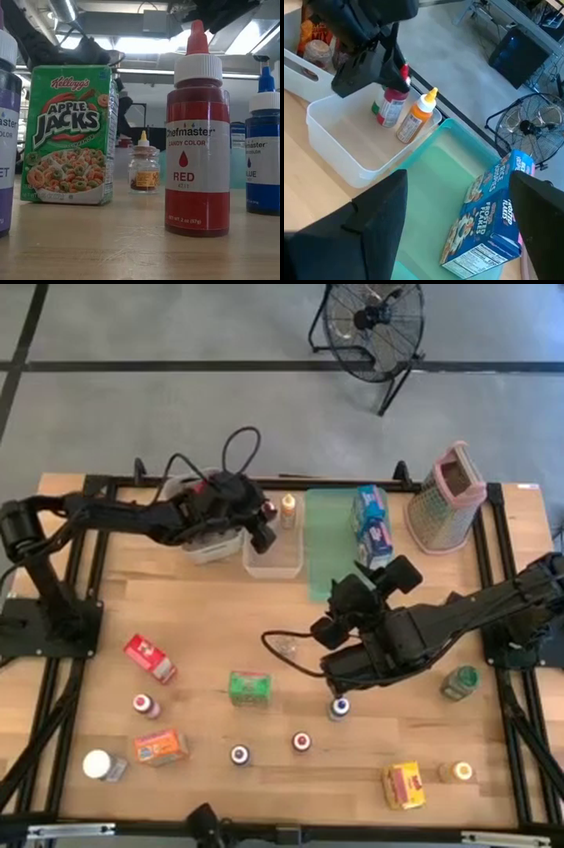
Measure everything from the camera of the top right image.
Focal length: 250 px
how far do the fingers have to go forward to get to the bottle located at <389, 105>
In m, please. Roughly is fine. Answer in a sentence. Counting only the direction the gripper points, the bottle located at <389, 105> is ahead of the jaw tips by 0.30 metres.
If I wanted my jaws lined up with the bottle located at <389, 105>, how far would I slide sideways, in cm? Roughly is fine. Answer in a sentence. The lateral move that lines the hand up with the bottle located at <389, 105> is 9 centimetres left.
